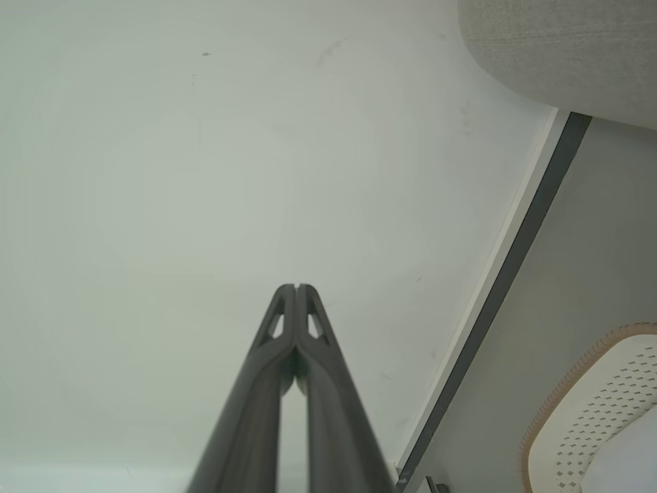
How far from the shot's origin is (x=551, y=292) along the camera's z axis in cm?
61.7

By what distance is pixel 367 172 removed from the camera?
570mm

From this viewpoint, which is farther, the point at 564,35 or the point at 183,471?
the point at 183,471

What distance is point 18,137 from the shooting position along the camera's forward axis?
0.456 metres

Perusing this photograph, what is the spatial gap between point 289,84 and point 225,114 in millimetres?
101

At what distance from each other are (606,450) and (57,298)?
35.76 inches

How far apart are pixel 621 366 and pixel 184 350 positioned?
711 mm

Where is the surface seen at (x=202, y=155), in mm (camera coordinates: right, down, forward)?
(-196, -142, 515)

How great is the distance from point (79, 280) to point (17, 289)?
0.390 ft

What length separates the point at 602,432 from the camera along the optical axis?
1.444ft

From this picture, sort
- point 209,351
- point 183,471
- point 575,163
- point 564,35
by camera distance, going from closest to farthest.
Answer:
point 564,35
point 575,163
point 209,351
point 183,471

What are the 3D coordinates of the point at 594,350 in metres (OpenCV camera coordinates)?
(0.287, 0.113, 0.370)

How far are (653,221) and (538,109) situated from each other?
23.3cm

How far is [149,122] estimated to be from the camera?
0.482 meters

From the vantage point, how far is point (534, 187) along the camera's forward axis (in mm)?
616

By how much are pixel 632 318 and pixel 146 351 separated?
844mm

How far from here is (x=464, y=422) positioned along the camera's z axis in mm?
815

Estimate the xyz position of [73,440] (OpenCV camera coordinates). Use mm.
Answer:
(-663, 504, 768)

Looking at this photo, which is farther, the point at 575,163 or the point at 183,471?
the point at 183,471

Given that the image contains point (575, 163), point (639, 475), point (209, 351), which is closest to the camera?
point (639, 475)

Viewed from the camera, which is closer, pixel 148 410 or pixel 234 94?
pixel 234 94

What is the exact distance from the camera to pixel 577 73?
0.821 ft

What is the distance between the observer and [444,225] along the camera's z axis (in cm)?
64.0
